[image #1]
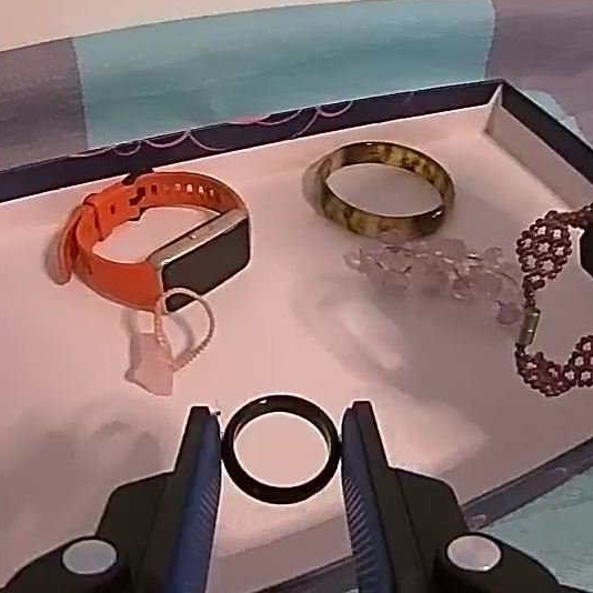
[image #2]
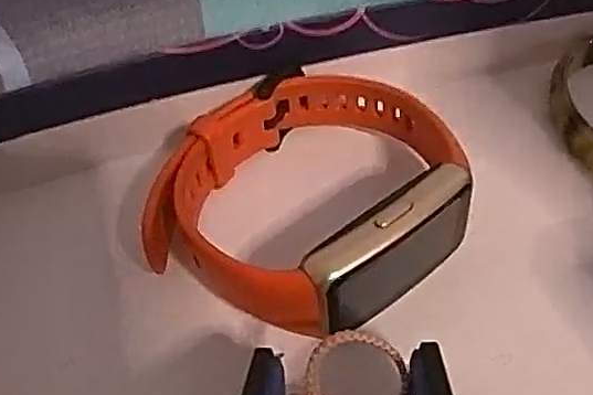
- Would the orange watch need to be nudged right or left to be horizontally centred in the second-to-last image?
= right
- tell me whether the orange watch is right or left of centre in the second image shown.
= right
